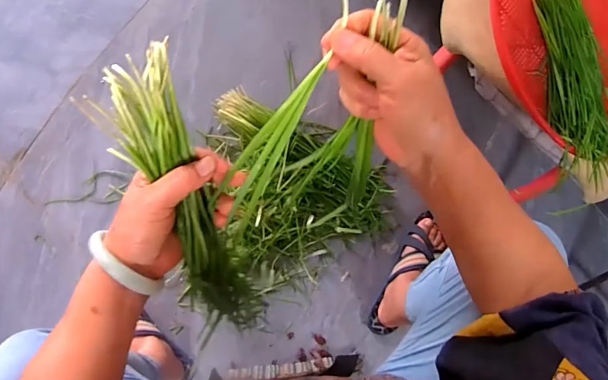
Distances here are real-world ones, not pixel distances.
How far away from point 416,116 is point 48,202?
716mm

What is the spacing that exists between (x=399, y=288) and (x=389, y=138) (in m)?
0.482

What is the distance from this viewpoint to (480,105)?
0.844 meters

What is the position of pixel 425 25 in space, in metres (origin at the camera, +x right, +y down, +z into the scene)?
(0.279, -0.347, 0.814)

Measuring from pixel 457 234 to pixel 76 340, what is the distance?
0.317 meters

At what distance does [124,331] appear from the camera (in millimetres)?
305

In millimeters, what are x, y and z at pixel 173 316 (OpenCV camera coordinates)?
(-241, 251, 730)

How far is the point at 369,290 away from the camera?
806 millimetres

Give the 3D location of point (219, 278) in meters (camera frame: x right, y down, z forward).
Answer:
(-0.076, 0.082, 0.364)

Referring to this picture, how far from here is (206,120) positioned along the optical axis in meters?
0.762

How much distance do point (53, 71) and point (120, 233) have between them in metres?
0.593

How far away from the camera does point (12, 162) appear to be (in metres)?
0.675

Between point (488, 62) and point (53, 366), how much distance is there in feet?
1.876

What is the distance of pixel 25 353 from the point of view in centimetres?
31.1

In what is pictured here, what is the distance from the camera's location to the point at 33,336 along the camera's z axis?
32.7 cm

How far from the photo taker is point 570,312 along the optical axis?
275 mm

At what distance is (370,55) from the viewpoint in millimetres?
260

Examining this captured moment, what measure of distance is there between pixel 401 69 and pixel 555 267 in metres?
0.213
